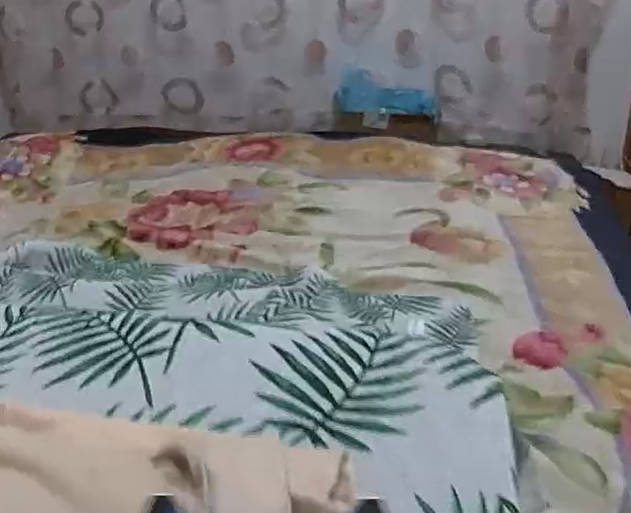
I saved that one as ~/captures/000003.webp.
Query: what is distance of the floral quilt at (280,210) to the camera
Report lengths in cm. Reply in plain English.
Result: The floral quilt at (280,210) sits 105.1 centimeters from the camera.
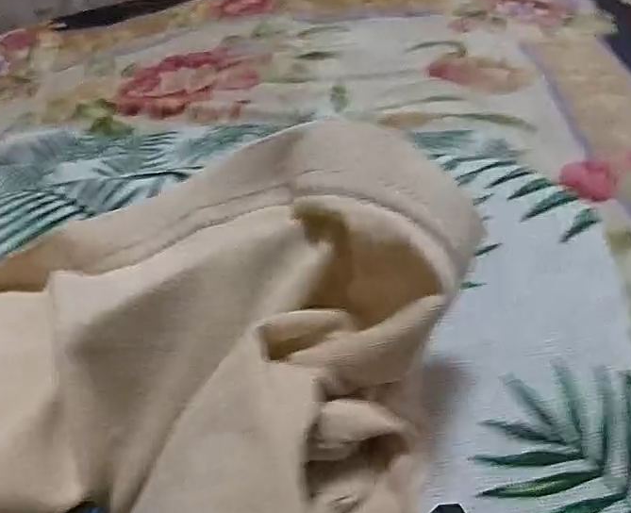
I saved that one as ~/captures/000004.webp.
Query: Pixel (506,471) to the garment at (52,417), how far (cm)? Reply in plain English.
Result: The actual distance between pixel (506,471) and the garment at (52,417) is close to 10.2 centimeters.
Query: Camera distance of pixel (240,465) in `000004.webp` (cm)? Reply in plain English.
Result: The depth of pixel (240,465) in `000004.webp` is 9.8 centimeters.
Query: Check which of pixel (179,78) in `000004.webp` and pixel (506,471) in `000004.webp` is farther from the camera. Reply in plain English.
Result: Of pixel (179,78) in `000004.webp` and pixel (506,471) in `000004.webp`, the more distant from the viewpoint is pixel (179,78) in `000004.webp`.
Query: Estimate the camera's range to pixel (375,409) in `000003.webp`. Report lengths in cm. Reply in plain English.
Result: Relative to the camera, pixel (375,409) in `000003.webp` sits at a depth of 24.4 centimeters.
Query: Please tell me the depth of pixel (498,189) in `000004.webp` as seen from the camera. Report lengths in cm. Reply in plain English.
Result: The distance from the camera to pixel (498,189) in `000004.webp` is 19.5 centimeters.
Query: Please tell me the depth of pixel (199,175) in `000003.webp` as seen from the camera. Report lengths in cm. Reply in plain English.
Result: Judging by eye, pixel (199,175) in `000003.webp` is 118.8 centimeters from the camera.
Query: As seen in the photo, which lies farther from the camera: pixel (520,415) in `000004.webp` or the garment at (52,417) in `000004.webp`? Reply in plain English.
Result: Looking at pixel (520,415) in `000004.webp` and the garment at (52,417) in `000004.webp`, the one further back is pixel (520,415) in `000004.webp`.
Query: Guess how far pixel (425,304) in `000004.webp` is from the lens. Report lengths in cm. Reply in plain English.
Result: The camera sees pixel (425,304) in `000004.webp` at a depth of 11.8 centimeters.
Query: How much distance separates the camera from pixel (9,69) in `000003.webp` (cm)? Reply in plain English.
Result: Judging by eye, pixel (9,69) in `000003.webp` is 195.0 centimeters from the camera.
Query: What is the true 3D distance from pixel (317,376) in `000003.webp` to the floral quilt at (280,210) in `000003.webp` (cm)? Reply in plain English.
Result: From pixel (317,376) in `000003.webp` to the floral quilt at (280,210) in `000003.webp` it is 80.5 centimeters.
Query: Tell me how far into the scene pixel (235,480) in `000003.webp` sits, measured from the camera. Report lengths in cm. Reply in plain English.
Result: From where the picture was taken, pixel (235,480) in `000003.webp` is about 15.5 centimeters away.
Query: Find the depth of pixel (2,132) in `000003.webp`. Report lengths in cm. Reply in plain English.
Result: The camera is separated from pixel (2,132) in `000003.webp` by 207.6 centimeters.
